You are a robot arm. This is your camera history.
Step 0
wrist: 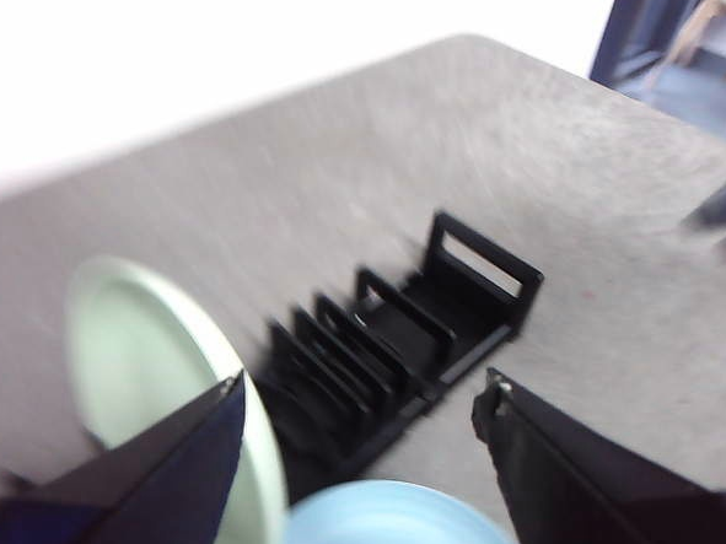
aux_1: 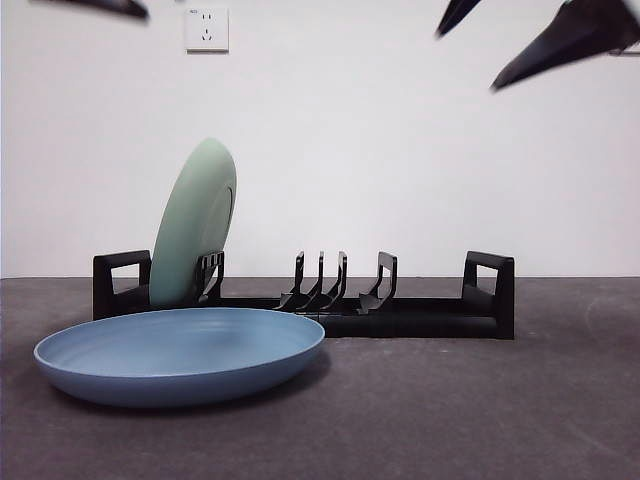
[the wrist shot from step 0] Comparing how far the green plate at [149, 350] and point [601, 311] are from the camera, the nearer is the green plate at [149, 350].
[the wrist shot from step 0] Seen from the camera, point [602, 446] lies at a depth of 9 cm.
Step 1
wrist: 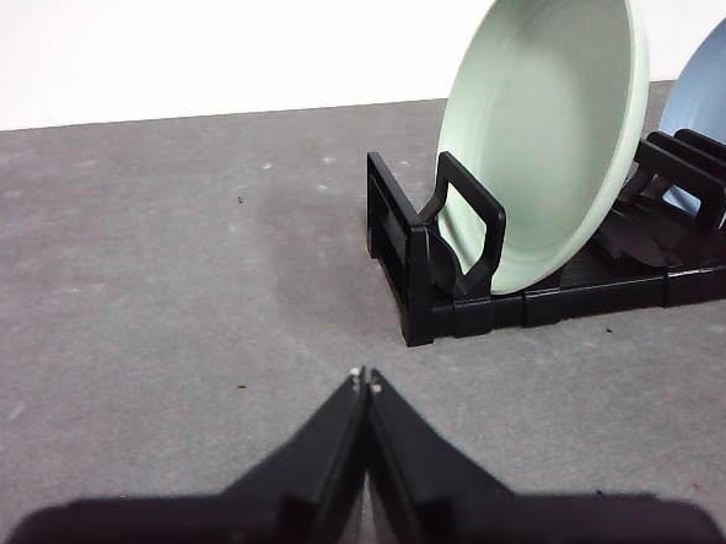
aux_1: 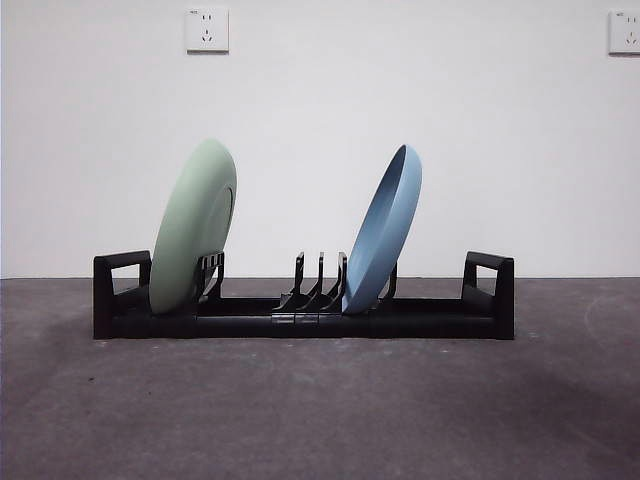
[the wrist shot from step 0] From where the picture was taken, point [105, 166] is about 67 cm away.
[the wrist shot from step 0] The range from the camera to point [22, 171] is 64 cm.
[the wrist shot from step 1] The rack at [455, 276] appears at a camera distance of 35 cm.
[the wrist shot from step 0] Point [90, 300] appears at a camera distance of 34 cm.
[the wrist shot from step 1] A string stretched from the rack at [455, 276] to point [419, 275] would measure 5 cm.
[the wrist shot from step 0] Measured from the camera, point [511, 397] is 11 cm away.
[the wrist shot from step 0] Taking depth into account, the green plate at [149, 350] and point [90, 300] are 5 cm apart.
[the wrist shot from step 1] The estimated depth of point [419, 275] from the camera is 31 cm.
